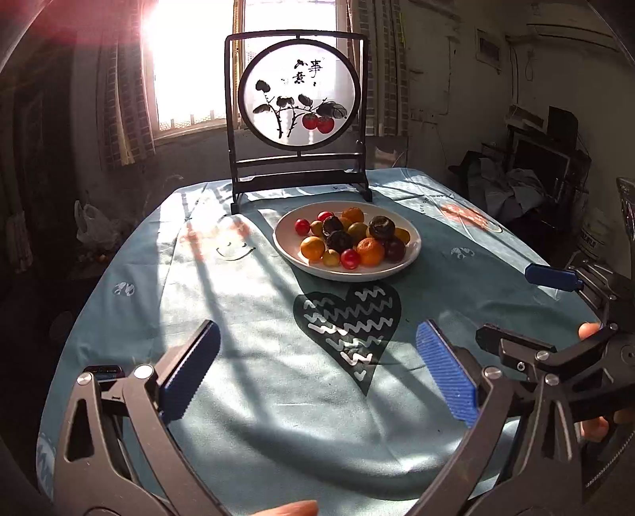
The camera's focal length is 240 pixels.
The white plate at pixel (x=287, y=241) and the red tomato at pixel (x=349, y=258) are 4.9 inches apart.
The z-distance from the camera to the orange at pixel (x=371, y=251) is 14.3 inches.
The real-world width of the orange at pixel (x=371, y=251) is close to 1.6 inches.
Between the red tomato at pixel (x=349, y=258) and the light blue cloth at pixel (x=278, y=425), the nearer to the camera turns out to be the light blue cloth.
